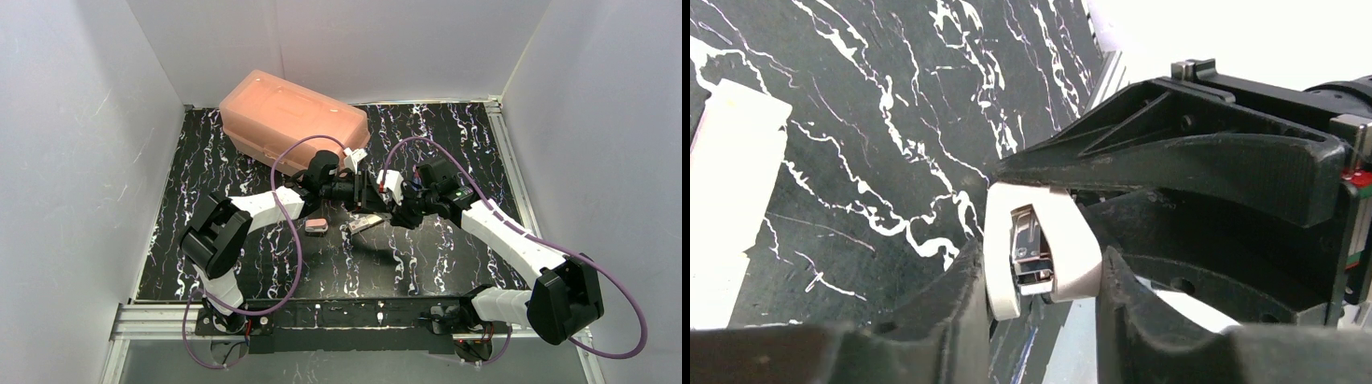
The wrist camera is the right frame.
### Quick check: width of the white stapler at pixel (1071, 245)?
37 millimetres

